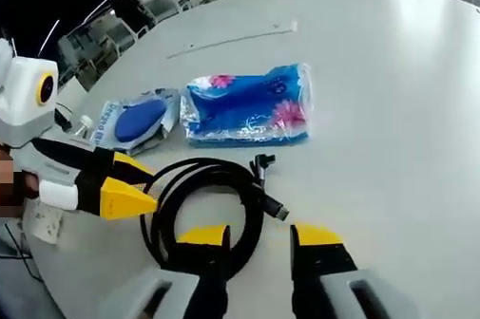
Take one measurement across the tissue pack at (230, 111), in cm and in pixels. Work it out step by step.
Actual size ≈ 13.7 cm
Endpoints: (180, 118), (309, 101)
Apparent size = √((309 - 180)² + (118 - 101)²) = 130 px
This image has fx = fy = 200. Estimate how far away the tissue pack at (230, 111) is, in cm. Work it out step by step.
Depth = focal length · actual size / apparent size = 200 · 13.7 / 130 = 21.1 cm
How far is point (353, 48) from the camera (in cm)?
25.4
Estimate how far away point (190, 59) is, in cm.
36.9
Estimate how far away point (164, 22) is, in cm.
84.5
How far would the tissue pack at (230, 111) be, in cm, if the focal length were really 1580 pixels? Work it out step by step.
Depth = focal length · actual size / apparent size = 1580 · 13.7 / 130 = 166.5 cm
